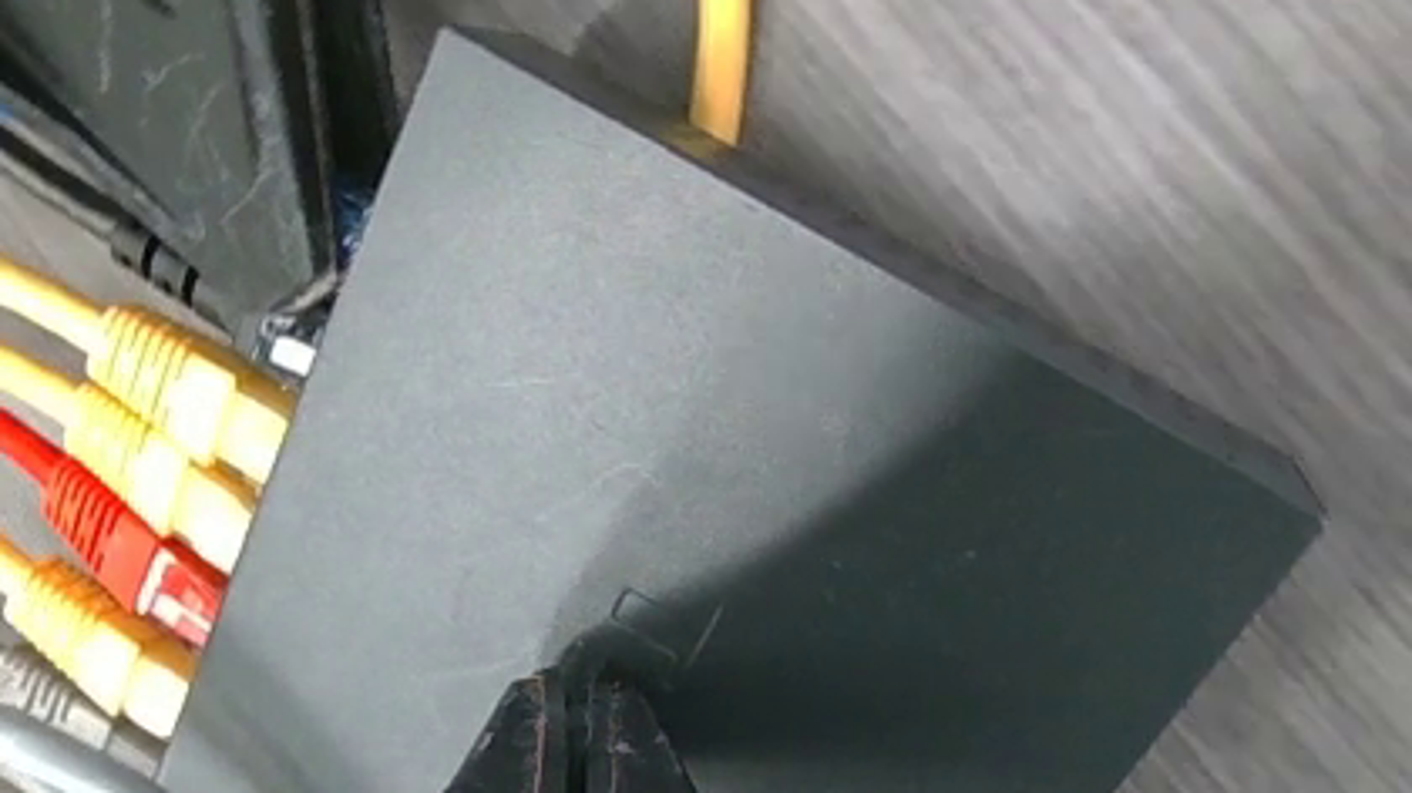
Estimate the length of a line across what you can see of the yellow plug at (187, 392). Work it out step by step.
Physical size ~ 1.3 cm
Opposite edges: (166, 432), (212, 346)
Apparent size = sqrt((212 - 166)**2 + (432 - 346)**2) = 98 px
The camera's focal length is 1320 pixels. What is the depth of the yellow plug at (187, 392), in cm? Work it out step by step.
Depth = focal length * physical size / apparent size = 1320 * 1.3 / 98 = 17.5 cm
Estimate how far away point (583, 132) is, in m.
0.131
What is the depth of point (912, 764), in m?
0.140
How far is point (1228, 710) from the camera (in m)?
0.152
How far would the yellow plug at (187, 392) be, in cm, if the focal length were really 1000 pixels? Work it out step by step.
Depth = focal length * physical size / apparent size = 1000 * 1.3 / 98 = 13.3 cm
